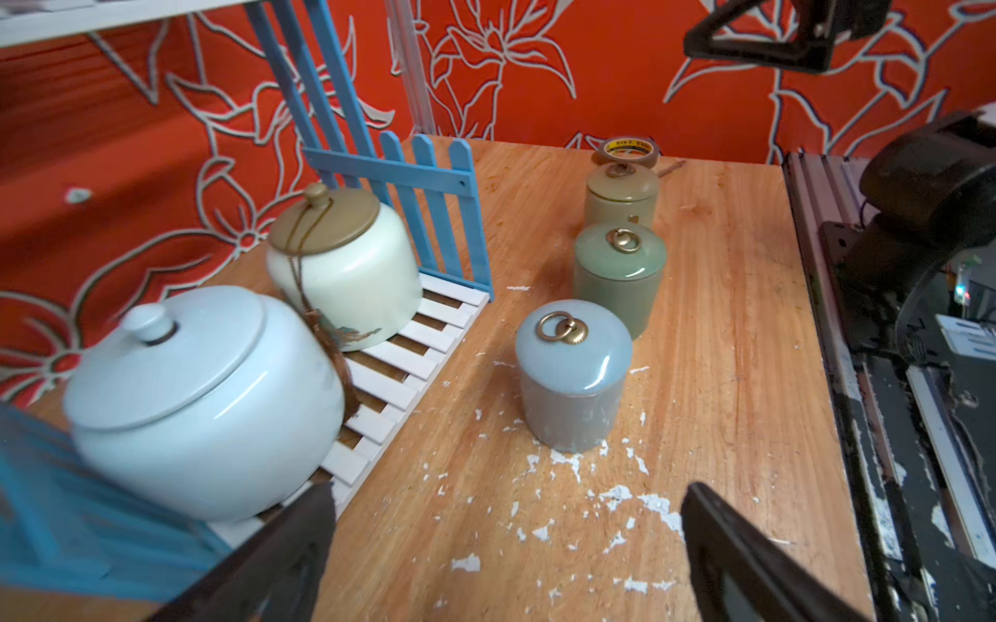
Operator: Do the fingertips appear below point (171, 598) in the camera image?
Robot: Nope
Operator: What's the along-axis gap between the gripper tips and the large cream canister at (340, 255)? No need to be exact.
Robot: Approx. 0.21m
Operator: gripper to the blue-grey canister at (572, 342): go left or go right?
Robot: Right
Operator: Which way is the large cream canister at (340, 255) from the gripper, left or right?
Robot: Left
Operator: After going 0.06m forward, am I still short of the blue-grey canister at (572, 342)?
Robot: Yep
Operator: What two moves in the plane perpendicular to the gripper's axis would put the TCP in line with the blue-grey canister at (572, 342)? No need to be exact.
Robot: 0.05m right, then 0.04m down
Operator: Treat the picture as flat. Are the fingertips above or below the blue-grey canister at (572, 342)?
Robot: Below
